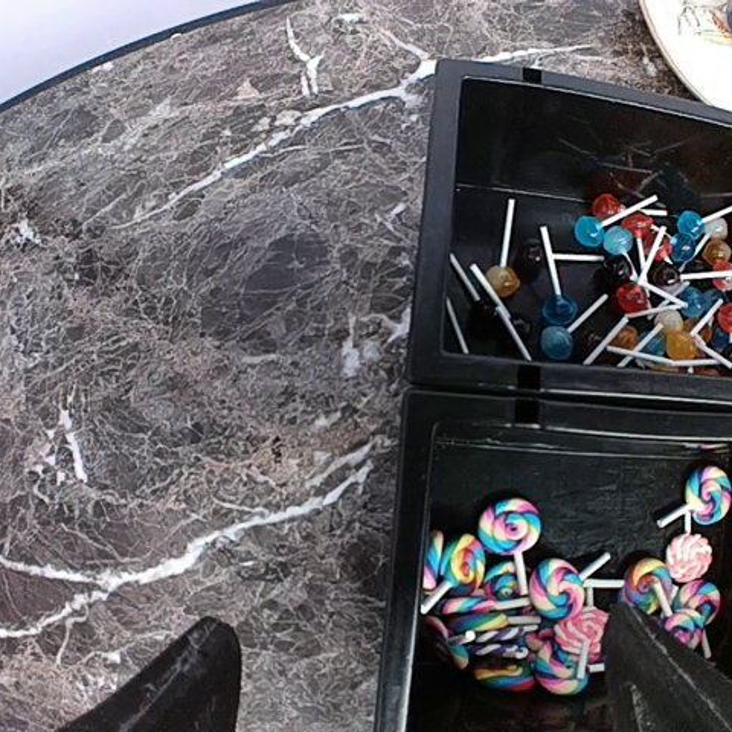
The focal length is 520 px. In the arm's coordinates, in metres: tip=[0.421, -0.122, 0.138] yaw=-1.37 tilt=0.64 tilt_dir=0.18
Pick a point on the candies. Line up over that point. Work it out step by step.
Candies: pixel (513, 525)
Spot straight below the gripper: (419, 595)
Offset right in the image ≈ 0.039 m
Offset up in the image ≈ 0.013 m
Image right, in the arm's axes = (cos(yaw), sin(yaw)) = (cos(-1.37), sin(-1.37)) = (0.199, -0.980)
Image up, in the arm's axes = (-sin(yaw), cos(yaw)) = (0.980, 0.199)
Move = offset right × image right + offset up × image up = 0.039 × (0.199, -0.980) + 0.013 × (0.980, 0.199) = (0.021, -0.036) m
New position = tip + move = (0.421, -0.122) + (0.021, -0.036) = (0.442, -0.158) m
Length of the move = √(0.021² + (-0.036)²) = 0.042 m
Already lined up (within 0.02 m)? 0.042 ≥ 0.02, so no
